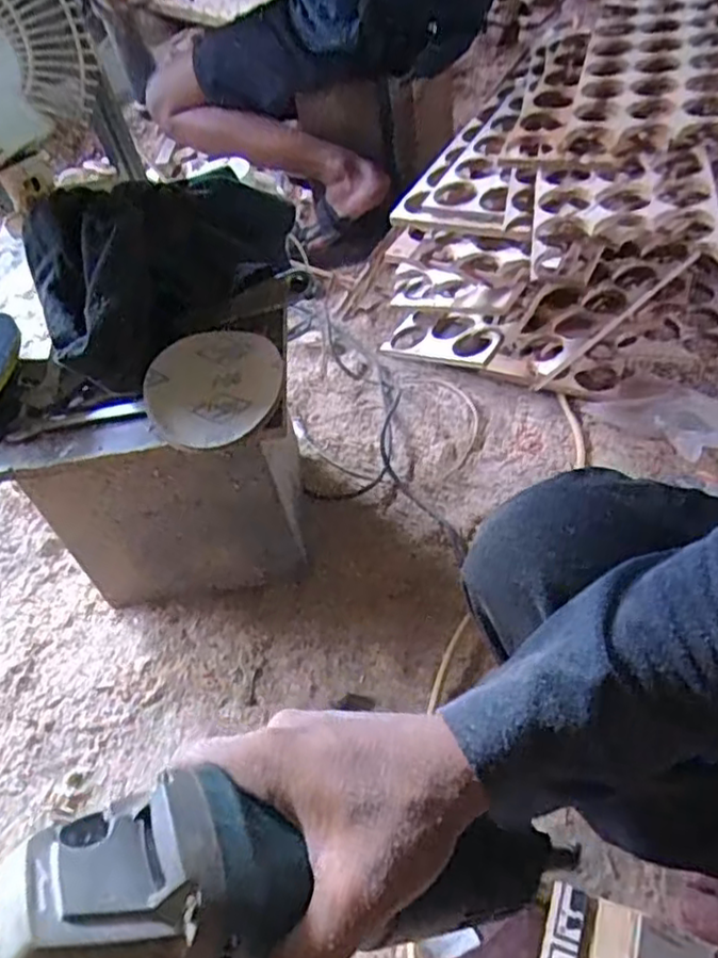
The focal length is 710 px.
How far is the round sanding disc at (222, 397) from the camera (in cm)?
49.9
